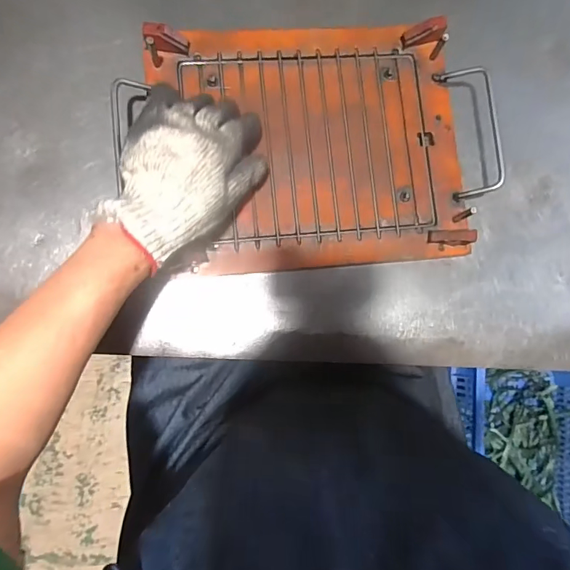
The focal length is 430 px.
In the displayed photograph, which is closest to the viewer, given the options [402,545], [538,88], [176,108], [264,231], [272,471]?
[402,545]

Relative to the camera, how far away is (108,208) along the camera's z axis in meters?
0.308

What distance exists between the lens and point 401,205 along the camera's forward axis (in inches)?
16.94

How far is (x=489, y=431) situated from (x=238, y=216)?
3.305 ft

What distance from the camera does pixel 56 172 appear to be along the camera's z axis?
1.360 feet

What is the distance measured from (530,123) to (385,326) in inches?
10.85

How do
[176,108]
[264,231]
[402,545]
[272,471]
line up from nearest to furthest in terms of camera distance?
[402,545] < [272,471] < [176,108] < [264,231]

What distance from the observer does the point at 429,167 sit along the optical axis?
0.441 metres

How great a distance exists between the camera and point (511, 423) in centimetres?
110.6

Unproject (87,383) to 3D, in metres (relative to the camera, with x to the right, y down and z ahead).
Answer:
(-0.485, 0.241, 1.053)

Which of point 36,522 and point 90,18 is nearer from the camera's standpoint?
point 90,18

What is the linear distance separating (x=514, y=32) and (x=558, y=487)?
3.747 ft

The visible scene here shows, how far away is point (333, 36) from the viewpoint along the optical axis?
0.445 metres

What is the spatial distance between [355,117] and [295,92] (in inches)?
2.58

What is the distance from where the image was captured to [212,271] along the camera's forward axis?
0.410 metres

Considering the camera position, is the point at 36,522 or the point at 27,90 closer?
the point at 27,90

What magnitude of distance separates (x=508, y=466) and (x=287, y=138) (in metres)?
1.047

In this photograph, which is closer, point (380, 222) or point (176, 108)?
point (176, 108)

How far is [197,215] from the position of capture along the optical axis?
1.082ft

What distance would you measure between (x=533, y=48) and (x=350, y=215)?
28.3 cm

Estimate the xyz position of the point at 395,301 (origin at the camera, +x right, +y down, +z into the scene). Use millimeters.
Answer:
(112, 17, 436)

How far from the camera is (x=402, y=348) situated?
437 millimetres

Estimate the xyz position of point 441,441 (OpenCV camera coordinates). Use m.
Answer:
(0.119, 0.119, 0.327)
